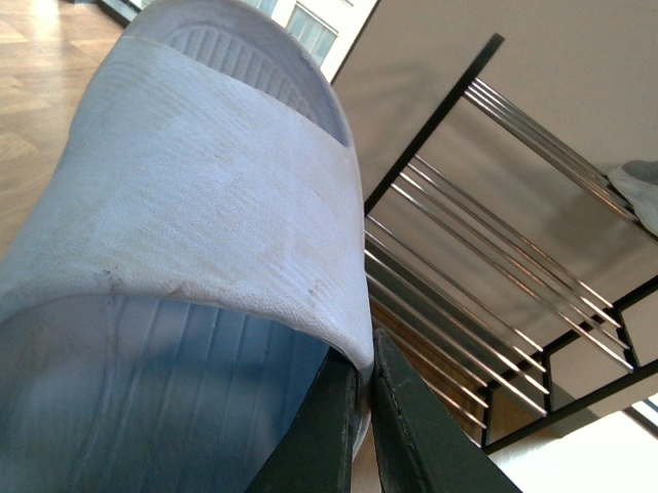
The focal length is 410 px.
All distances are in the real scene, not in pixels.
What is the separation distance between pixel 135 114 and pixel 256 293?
0.049 m

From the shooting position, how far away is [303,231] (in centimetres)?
8.4

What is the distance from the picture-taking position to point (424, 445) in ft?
0.209

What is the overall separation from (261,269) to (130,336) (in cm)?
7.5

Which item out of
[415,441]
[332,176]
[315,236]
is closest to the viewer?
[415,441]

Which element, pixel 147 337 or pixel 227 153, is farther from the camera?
pixel 147 337

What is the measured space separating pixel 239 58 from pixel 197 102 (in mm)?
43

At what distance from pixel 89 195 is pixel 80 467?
7.5 cm

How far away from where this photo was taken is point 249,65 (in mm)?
125

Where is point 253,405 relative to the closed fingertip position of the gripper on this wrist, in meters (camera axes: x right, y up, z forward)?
(-0.030, -0.023, 0.021)

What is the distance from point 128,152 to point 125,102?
0.018m

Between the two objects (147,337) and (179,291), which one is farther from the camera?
(147,337)

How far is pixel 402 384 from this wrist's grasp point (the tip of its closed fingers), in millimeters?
24

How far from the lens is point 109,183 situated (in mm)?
75

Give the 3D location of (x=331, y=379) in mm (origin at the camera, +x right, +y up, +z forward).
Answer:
(0, -24, 77)

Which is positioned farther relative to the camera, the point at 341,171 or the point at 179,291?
the point at 341,171

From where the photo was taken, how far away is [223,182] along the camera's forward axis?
7.9cm

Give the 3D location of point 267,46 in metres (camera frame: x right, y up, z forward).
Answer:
(-0.019, 0.064, 0.128)

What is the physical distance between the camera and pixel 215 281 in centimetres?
6.8

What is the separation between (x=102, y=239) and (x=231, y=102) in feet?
0.147

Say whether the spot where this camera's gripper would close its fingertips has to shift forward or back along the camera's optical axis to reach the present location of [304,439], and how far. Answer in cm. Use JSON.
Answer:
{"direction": "back", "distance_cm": 3.6}

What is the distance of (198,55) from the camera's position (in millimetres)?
117

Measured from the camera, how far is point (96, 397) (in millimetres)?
113

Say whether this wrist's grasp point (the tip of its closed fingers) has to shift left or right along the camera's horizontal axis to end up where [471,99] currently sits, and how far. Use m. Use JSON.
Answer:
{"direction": "right", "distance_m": 0.186}

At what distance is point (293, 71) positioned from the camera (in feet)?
0.428

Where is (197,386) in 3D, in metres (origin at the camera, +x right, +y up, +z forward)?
(-0.040, -0.041, 0.124)

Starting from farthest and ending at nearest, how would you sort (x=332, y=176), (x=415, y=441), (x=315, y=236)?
(x=332, y=176) > (x=315, y=236) > (x=415, y=441)
